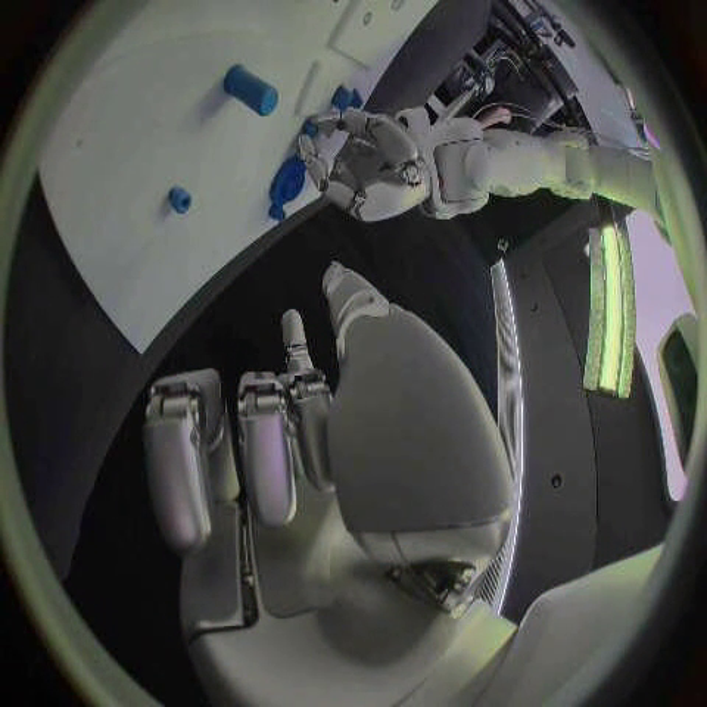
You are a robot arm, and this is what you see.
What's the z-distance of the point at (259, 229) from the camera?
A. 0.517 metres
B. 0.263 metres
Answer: B
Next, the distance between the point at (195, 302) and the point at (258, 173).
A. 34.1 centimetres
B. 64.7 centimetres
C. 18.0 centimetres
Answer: C
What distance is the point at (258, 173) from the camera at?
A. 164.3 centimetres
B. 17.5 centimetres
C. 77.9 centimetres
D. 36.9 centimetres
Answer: B
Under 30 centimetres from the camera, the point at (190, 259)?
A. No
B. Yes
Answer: B
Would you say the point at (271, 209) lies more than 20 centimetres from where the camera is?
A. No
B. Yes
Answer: B
